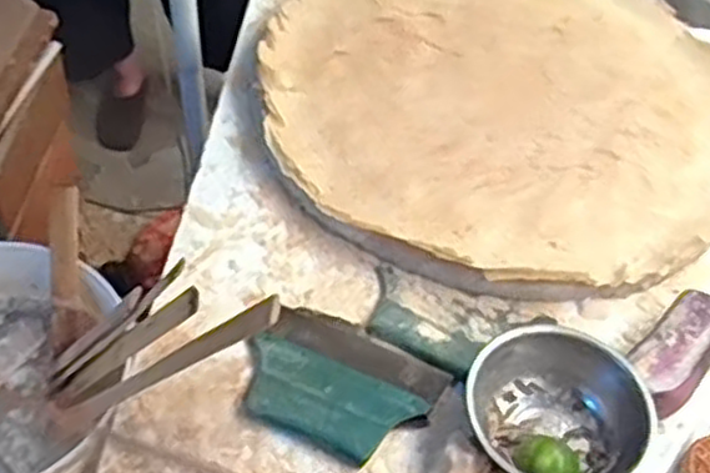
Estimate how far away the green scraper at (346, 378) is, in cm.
81.7
